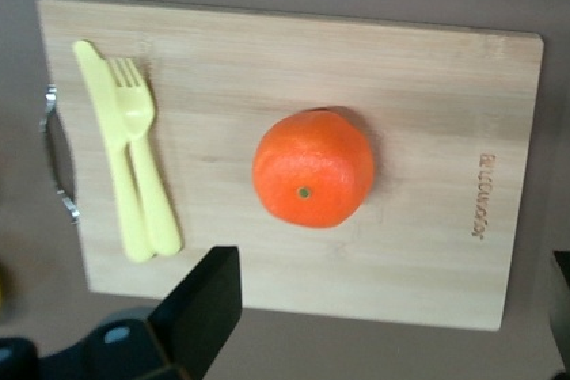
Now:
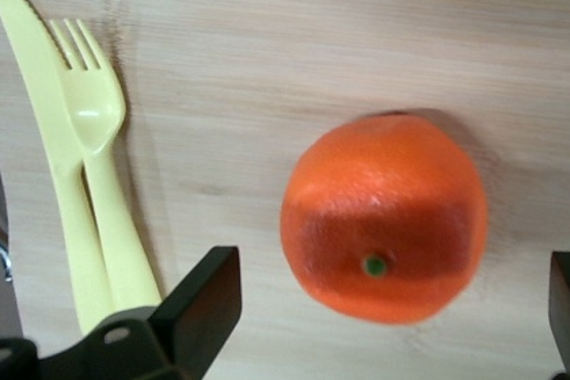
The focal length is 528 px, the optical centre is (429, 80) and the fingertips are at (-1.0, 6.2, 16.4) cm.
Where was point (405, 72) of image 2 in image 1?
[324, 85]
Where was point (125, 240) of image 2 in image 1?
[155, 193]
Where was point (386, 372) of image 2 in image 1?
[324, 273]
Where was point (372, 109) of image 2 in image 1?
[306, 107]
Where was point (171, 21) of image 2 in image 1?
[183, 56]
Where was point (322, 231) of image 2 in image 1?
[275, 179]
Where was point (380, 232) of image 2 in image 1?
[307, 178]
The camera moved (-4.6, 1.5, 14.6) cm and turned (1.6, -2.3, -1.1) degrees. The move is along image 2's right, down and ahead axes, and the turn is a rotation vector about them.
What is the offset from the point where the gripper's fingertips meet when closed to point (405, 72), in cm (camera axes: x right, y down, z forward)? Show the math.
Match in image 1: (324, 85)
Lens distortion: small
Without the rotation = (324, 85) rotated by (-1.6, 2.3, 1.1) degrees = (346, 98)
Parallax in x = 346 - 405 = -59 px
Pixels from centre = 346 - 429 = -83 px
Depth = (focal length × move right - pixels from centre × move ahead) / parallax = (528 × (-4.6) - (-83) × 14.6) / (-59) = (-2428.8 - (-1211.8)) / (-59) = -1217 / (-59) = 20.6 cm
Right of the camera = (x - centre x) × depth / focal length = (405 - 429) × 20.6 / 528 = -0.9 cm
Down from the camera = (y - centre y) × depth / focal length = (72 - 80) × 20.6 / 528 = -0.3 cm
Offset = (right, down, depth) - fingertips = (-0.9, -0.3, 20.6) - (-1.0, 6.2, 16.4) = (0.1, -6.5, 4.2) cm
If I closed now, would that point be between the fingertips? no
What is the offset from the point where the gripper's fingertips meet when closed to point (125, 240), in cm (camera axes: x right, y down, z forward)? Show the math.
Match in image 1: (155, 193)
Lens distortion: small
Without the rotation = (155, 193) rotated by (-1.6, 2.3, 1.1) degrees = (178, 201)
Parallax in x = 178 - 125 = 53 px
Pixels from centre = 178 - 429 = -251 px
Depth = (focal length × move right - pixels from centre × move ahead) / parallax = (528 × (-4.6) - (-251) × 14.6) / 53 = (-2428.8 - (-3664.6)) / 53 = 1235.8 / 53 = 23.3 cm
Right of the camera ≈ -13.6 cm
Down from the camera ≈ 7.1 cm
Offset = (right, down, depth) - fingertips = (-13.6, 7.1, 23.3) - (-1.0, 6.2, 16.4) = (-12.6, 0.9, 6.9) cm
If I closed now, would that point be between the fingertips? no
